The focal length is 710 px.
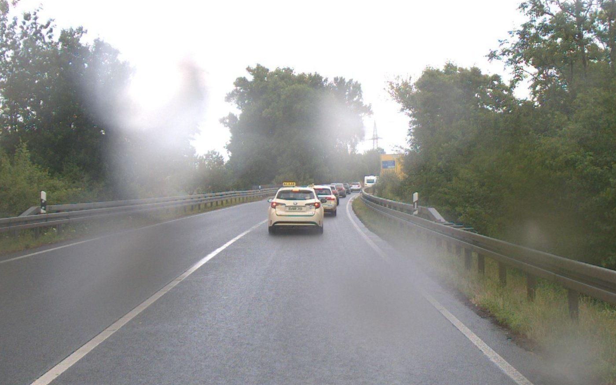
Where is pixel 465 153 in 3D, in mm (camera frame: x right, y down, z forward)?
(5080, -1211, 22885)

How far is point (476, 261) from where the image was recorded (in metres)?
12.8

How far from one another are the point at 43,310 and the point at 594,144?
874 cm

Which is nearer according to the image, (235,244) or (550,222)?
(550,222)

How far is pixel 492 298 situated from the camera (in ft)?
29.0

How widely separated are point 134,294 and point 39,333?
261cm

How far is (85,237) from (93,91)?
12.3 meters

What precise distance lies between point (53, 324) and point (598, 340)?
18.5 feet

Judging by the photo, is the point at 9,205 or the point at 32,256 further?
the point at 9,205

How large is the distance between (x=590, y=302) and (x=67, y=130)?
1063 inches

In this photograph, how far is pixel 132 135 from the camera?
37.2 m

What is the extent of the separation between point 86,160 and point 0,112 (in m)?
7.56

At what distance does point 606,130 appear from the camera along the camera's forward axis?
11307 millimetres

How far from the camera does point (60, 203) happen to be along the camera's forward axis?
942 inches

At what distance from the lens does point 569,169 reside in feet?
34.5

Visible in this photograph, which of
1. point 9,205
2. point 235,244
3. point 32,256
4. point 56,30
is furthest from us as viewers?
point 56,30

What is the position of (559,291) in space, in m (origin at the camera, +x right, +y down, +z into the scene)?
(3.69, 1.38, 10.40)

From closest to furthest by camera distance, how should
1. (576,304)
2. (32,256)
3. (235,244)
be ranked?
(576,304)
(32,256)
(235,244)

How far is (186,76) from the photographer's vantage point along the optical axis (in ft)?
151

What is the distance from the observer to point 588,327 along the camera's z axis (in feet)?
22.6

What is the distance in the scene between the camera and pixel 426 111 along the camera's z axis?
35.6 meters

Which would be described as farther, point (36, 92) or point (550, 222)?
point (36, 92)

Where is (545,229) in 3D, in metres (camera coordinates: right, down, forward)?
(4.01, 0.58, 11.94)
